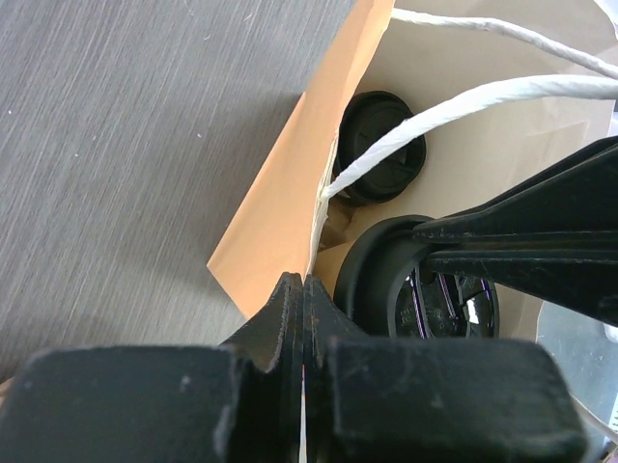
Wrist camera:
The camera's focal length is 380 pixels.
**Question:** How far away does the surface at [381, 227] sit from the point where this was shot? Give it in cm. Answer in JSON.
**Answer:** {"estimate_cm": 15.6}

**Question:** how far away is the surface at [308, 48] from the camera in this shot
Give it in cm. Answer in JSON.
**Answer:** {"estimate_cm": 40.5}

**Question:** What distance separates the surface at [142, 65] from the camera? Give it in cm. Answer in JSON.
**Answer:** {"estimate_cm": 34.7}

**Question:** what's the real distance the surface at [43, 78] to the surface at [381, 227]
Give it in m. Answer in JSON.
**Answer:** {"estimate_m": 0.332}

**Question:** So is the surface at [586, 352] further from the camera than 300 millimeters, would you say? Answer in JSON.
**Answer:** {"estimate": true}

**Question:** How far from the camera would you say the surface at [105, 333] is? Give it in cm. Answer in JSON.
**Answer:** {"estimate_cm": 34.7}

